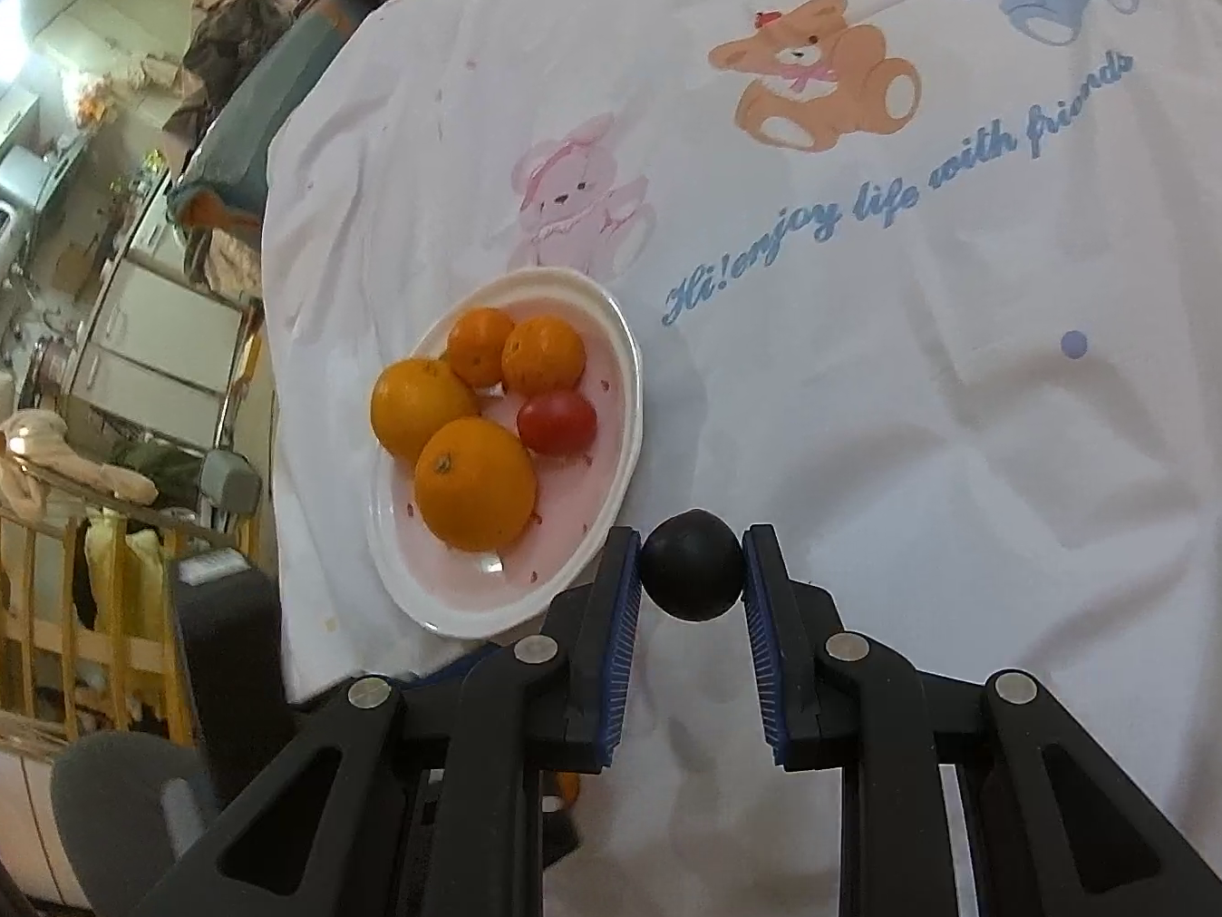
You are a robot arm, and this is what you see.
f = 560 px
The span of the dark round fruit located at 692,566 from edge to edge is 2 centimeters.
